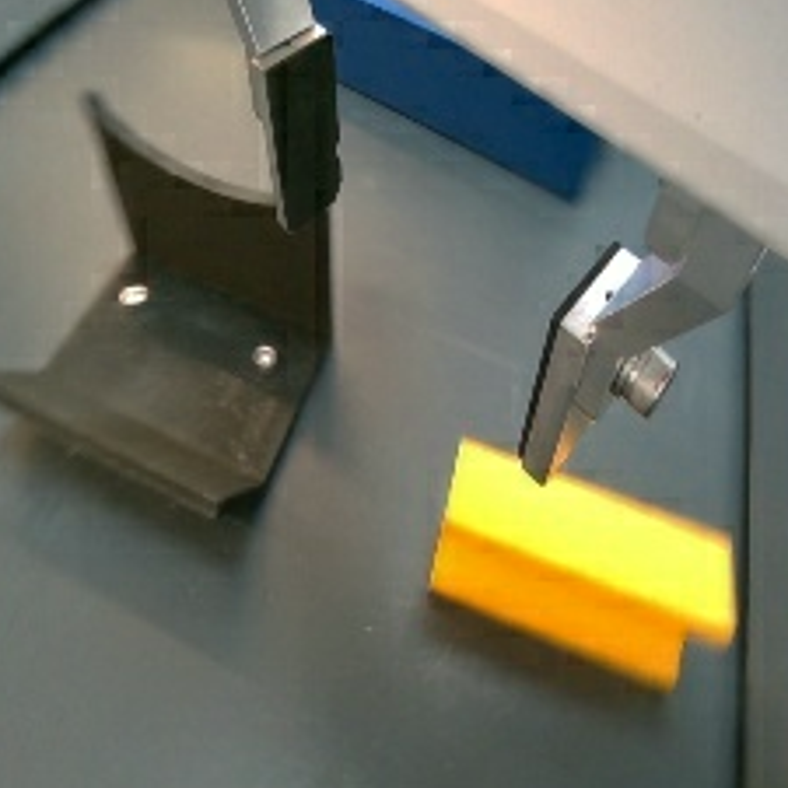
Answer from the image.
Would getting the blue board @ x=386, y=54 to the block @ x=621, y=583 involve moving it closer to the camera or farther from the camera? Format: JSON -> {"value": "closer"}
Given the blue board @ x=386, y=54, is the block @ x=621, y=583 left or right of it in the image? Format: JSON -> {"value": "right"}
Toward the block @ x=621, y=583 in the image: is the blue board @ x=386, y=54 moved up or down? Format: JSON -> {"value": "down"}
